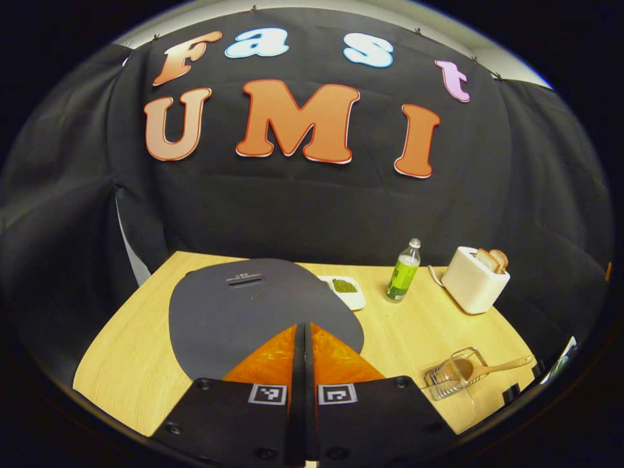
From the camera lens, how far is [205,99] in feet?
1.643

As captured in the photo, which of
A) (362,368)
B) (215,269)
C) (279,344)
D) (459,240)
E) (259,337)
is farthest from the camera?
(459,240)

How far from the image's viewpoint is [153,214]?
0.783 metres

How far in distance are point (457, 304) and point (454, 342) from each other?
0.215 m

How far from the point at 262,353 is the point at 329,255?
68.1 cm

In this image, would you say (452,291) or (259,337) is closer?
(259,337)

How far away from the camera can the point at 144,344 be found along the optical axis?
0.917ft

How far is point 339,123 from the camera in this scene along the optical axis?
570 mm

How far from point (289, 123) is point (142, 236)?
2.934 ft

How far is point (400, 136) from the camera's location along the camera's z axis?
1.924 feet

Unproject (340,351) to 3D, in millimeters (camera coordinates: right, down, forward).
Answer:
(19, 84, 110)

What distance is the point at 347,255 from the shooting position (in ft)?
2.562

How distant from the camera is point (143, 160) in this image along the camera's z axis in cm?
63.7

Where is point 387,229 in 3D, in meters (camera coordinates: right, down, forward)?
(0.279, -0.018, 0.737)

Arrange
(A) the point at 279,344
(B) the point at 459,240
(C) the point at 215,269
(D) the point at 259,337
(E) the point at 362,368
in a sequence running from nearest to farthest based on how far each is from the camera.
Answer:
(E) the point at 362,368
(A) the point at 279,344
(D) the point at 259,337
(C) the point at 215,269
(B) the point at 459,240

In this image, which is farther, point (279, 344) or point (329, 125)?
point (329, 125)

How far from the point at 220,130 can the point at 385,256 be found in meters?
0.801

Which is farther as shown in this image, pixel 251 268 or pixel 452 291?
pixel 452 291

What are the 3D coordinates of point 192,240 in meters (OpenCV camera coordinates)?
(-0.492, 0.028, 0.759)

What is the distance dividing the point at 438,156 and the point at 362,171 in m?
0.312

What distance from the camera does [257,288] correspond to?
0.266 metres

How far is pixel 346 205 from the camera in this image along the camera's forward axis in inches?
27.33

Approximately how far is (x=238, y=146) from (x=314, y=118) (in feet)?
0.871
